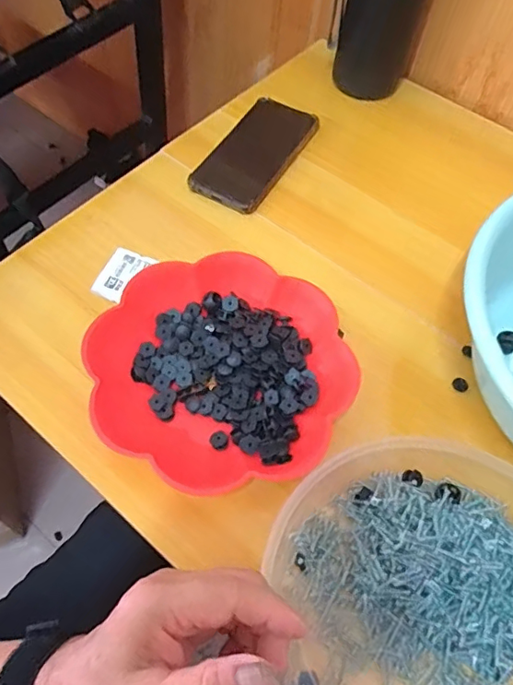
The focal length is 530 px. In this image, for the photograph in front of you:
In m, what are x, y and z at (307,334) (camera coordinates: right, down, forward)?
(0.041, -0.006, 0.446)

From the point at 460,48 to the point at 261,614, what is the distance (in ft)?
2.141

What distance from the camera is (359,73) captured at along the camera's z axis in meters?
0.646

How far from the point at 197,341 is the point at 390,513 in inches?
7.87

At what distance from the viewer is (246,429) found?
396 millimetres

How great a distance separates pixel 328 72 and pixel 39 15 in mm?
877

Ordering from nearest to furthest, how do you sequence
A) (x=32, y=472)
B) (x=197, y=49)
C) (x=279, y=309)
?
(x=279, y=309)
(x=32, y=472)
(x=197, y=49)

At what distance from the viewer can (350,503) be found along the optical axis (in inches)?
15.22

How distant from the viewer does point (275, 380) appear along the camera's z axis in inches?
16.39

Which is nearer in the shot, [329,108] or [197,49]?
[329,108]

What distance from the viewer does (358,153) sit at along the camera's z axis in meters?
0.607

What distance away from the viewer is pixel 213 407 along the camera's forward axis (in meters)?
0.416

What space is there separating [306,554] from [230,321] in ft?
0.630

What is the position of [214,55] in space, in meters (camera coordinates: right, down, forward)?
(-0.074, -0.479, 0.914)

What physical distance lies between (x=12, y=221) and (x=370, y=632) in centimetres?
72.0

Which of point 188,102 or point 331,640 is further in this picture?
point 188,102

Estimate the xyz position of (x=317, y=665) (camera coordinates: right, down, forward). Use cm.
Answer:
(3.9, 20.9, 33.5)

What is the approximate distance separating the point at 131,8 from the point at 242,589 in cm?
81.0

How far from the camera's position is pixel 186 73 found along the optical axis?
982mm

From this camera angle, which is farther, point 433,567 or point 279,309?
point 279,309

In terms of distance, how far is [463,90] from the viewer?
0.665m

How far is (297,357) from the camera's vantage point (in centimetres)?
42.4

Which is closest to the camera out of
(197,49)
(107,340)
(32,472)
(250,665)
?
(250,665)
